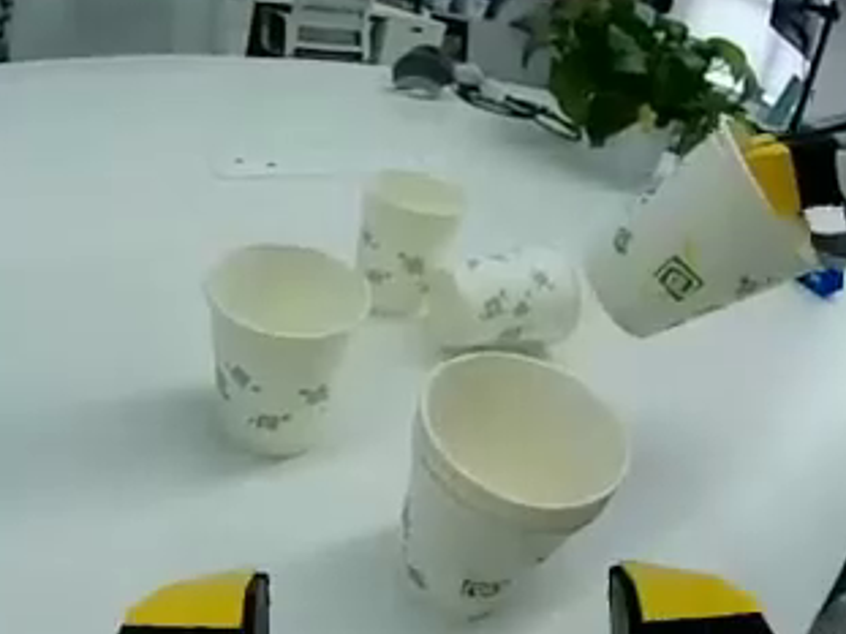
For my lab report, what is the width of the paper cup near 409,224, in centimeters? 5.4 centimeters
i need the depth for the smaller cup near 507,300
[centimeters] 36.2 centimeters
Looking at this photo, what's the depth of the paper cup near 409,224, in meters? 0.357 meters
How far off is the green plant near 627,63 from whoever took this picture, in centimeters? 74.7 centimeters
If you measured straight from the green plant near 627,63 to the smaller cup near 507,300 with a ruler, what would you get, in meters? 0.570 meters
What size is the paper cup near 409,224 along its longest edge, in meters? 0.101 meters
